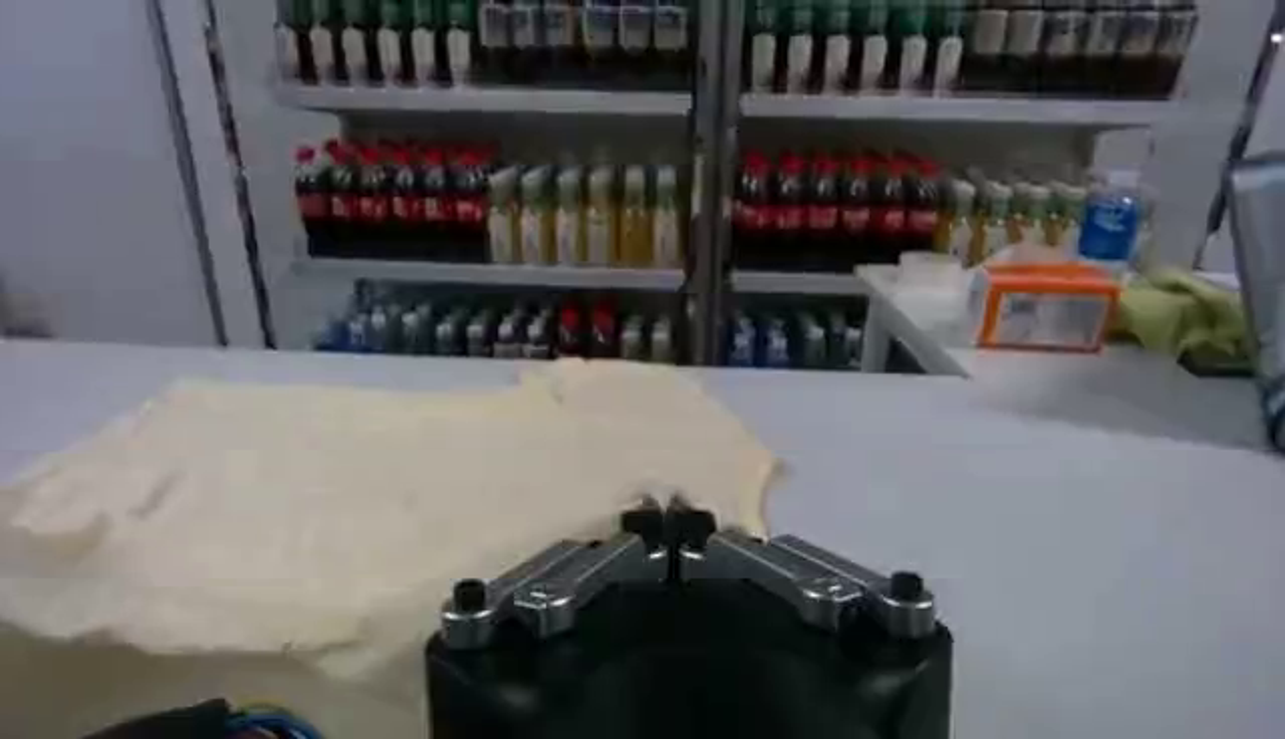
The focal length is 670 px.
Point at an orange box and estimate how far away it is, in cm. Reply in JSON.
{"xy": [1041, 306], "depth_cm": 79.5}
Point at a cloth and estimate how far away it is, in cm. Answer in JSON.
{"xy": [270, 519], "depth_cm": 45.0}
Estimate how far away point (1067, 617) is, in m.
0.379
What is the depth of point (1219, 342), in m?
0.782
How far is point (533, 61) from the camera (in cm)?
137.5
